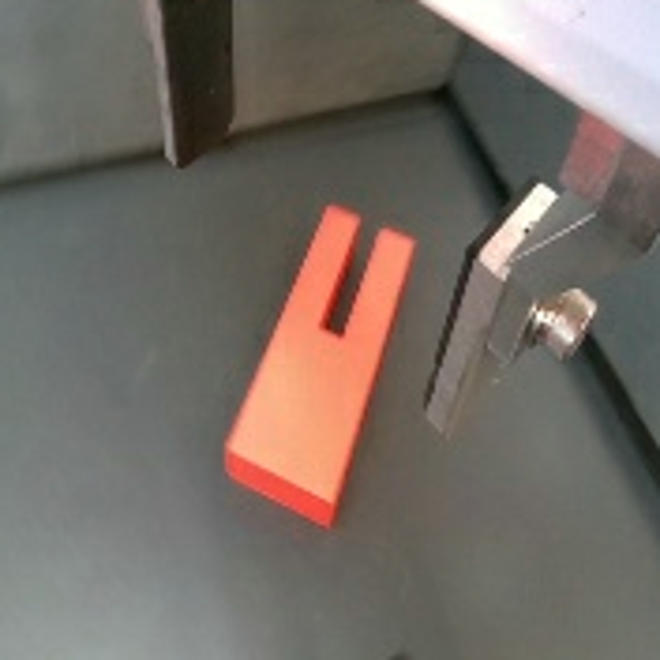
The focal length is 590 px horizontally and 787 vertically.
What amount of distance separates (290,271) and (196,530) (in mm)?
98

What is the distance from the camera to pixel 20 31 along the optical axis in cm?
25.5

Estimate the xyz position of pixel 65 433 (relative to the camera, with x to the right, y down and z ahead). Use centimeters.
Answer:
(-9.9, 2.9, 21.1)

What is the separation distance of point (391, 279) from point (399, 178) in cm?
6.7

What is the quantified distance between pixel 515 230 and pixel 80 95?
227mm

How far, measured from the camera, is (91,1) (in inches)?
10.33

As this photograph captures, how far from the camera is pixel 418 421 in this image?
230 millimetres

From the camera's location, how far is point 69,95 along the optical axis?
26.5 centimetres

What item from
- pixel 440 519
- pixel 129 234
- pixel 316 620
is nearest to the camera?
pixel 316 620

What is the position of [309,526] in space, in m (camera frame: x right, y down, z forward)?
(-0.007, 0.052, 0.204)

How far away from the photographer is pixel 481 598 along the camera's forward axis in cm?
19.9

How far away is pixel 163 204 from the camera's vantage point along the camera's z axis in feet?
0.89

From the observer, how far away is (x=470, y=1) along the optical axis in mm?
80

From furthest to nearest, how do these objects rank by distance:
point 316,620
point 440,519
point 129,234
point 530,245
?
1. point 129,234
2. point 440,519
3. point 316,620
4. point 530,245

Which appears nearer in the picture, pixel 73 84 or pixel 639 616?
pixel 639 616

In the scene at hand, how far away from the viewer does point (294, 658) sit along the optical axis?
7.18 inches

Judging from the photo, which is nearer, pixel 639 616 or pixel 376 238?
pixel 639 616

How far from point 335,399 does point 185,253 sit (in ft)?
0.30

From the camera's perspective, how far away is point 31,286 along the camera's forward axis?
242mm

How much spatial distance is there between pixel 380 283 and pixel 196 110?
0.339 ft

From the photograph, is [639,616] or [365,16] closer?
[639,616]

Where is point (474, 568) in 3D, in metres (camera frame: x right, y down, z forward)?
(0.049, 0.061, 0.204)

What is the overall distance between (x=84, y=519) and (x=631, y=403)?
0.21 meters
